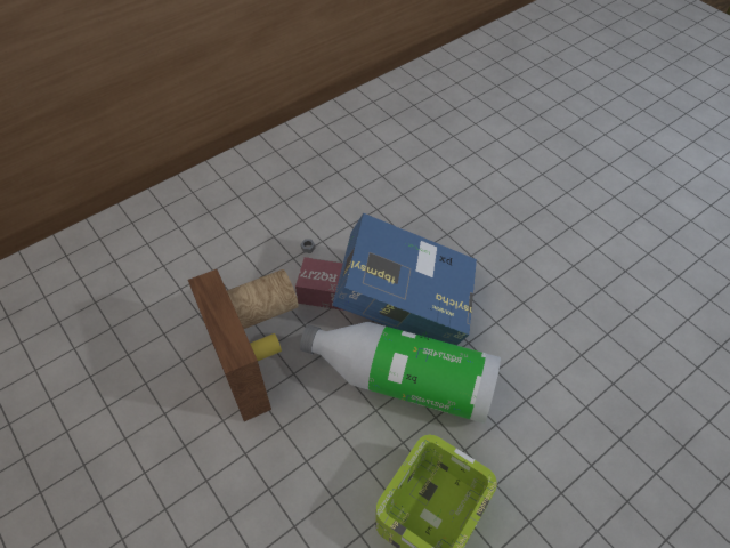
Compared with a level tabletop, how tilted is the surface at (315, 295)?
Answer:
89 degrees
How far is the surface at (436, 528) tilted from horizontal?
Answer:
0 degrees
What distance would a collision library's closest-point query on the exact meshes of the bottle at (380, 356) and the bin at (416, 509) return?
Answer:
36 mm
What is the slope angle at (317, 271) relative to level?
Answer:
0 degrees
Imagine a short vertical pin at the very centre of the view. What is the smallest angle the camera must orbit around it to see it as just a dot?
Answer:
36 degrees
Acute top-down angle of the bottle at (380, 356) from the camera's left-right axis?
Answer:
18 degrees
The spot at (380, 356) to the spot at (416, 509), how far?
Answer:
151 mm
